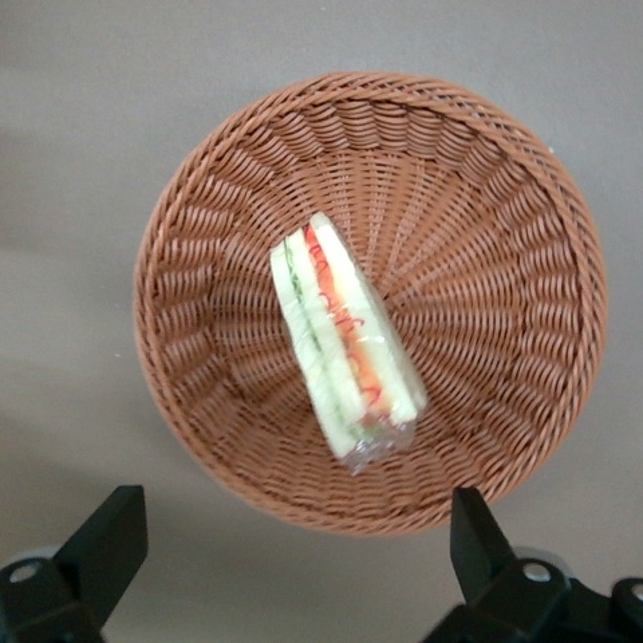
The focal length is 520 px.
[request] How far off is the basket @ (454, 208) from the hand's fingertips?
[reply] about 0.237 metres
